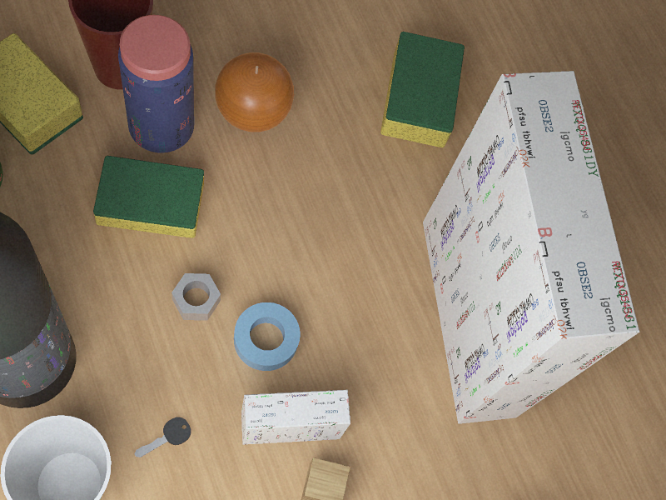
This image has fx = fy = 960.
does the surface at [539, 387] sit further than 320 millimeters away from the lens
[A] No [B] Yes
B
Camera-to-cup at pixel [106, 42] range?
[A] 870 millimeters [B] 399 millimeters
A
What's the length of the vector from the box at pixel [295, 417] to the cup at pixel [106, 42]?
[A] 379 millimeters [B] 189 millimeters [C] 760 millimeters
A
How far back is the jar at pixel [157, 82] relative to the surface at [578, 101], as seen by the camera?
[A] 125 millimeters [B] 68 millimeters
A
